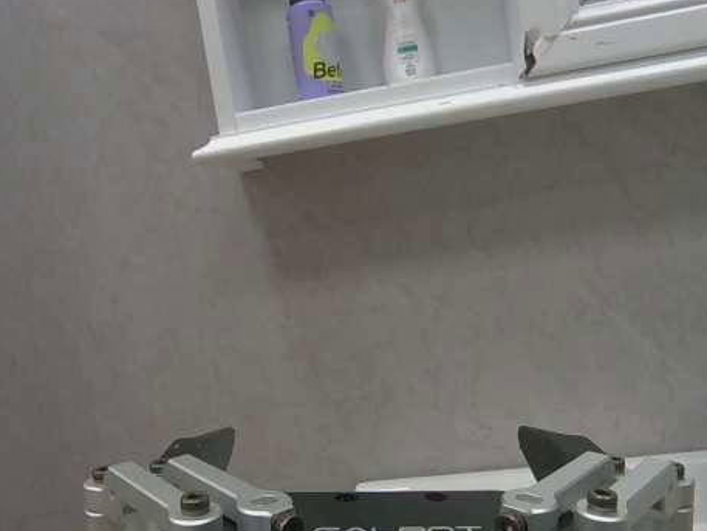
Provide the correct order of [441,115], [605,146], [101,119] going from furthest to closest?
[101,119]
[605,146]
[441,115]

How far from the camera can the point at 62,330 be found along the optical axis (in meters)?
0.713

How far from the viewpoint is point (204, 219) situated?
678 millimetres

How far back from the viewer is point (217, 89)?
1.828ft

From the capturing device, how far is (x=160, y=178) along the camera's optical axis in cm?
68.2

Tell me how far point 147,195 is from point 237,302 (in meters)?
0.158

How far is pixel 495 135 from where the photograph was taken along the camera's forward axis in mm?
629

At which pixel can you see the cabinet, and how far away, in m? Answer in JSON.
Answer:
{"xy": [359, 121], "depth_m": 0.533}

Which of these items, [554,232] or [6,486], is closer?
[554,232]

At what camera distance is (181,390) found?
2.295 feet

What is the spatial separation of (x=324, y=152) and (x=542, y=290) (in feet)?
0.886

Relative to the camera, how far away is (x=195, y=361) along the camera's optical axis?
0.694 m

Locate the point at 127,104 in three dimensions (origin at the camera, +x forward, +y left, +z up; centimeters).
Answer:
(68.1, 25.2, 17.9)

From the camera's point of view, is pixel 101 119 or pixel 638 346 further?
pixel 101 119

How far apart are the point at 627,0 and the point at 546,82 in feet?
0.291

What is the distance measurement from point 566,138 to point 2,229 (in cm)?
64.5

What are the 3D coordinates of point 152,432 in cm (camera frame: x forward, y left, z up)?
(70.9, 24.0, -20.0)

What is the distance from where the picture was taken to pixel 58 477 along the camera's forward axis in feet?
2.394
